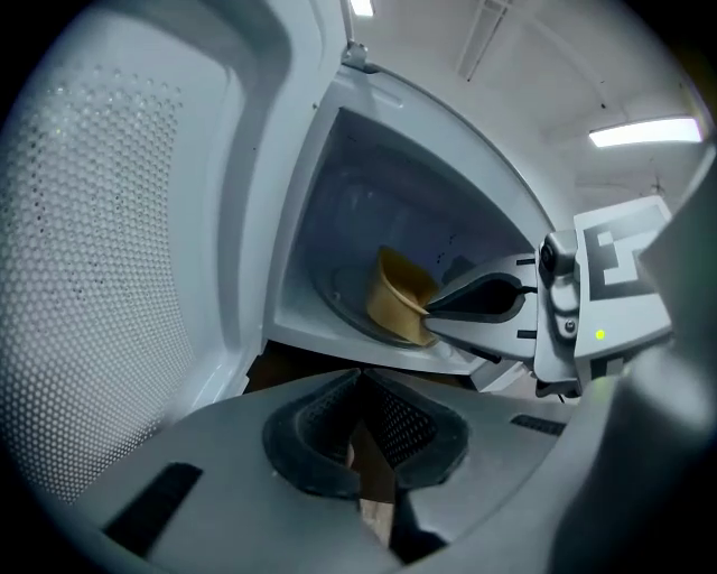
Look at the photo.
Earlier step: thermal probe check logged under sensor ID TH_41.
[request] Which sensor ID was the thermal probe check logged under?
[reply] Sensor ID TH_41.
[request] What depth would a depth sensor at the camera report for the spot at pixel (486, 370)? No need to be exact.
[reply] Roughly 0.22 m
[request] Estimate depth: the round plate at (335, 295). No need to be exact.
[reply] Roughly 0.22 m
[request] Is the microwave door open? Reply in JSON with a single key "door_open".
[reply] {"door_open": true}
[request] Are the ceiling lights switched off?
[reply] No, the ceiling lights are on.
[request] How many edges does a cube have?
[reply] A cube has 12 edges.
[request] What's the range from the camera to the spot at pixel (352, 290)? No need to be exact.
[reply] Roughly 0.25 m
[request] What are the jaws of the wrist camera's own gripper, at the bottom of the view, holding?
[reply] They don't appear to be holding anything.
